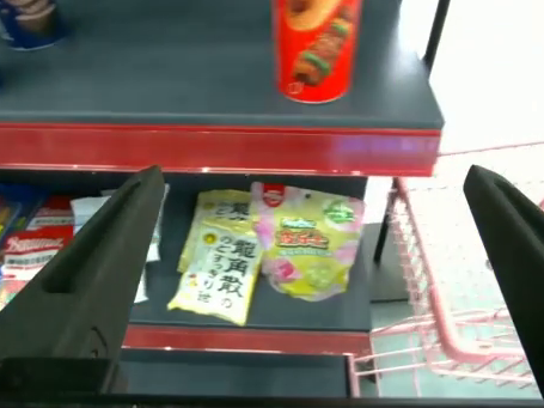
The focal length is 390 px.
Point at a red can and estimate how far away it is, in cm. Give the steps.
Pixel: (317, 37)
Opposite edges: (276, 40), (356, 40)
Span in pixels = 356 - 276 = 80 px
Actual span ≈ 6.3 cm
Depth = focal length · actual span / span in pixels = 390 · 6.3 / 80 = 30.7 cm
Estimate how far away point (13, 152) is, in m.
0.345
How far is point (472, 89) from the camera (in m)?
2.170
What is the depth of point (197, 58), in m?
0.401
